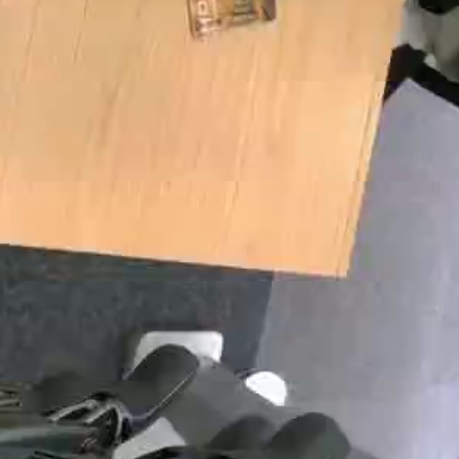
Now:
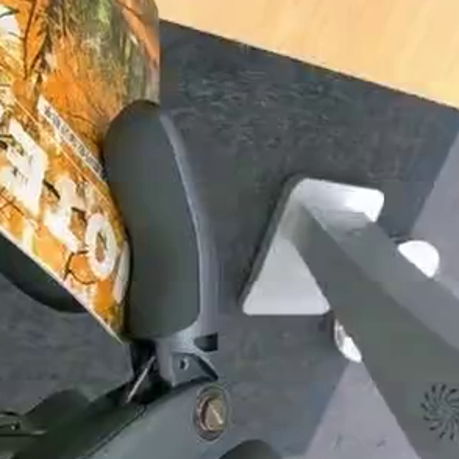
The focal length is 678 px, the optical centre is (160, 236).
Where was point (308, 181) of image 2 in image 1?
[151, 334]
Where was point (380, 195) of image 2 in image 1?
[218, 336]
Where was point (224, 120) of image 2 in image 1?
[62, 292]
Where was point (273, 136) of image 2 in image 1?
[112, 299]
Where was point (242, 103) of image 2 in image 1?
[77, 274]
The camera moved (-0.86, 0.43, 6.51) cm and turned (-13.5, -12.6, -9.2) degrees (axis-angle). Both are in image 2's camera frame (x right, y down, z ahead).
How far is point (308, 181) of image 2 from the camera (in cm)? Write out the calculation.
Match in image 1: (151, 334)
Lens distortion: small
Without the rotation = (151, 334) rotated by (13.5, 12.6, 9.2) degrees = (299, 183)
Shift in x = 299 − 308 = -9 px, too small to triangulate
Depth ≈ 142.1 cm
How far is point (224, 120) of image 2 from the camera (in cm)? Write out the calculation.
Match in image 1: (62, 292)
Lens distortion: small
Without the rotation = (62, 292) rotated by (13.5, 12.6, 9.2) degrees = (217, 127)
Shift in x = 217 − 224 = -7 px, too small to triangulate
Depth ≈ 128.3 cm
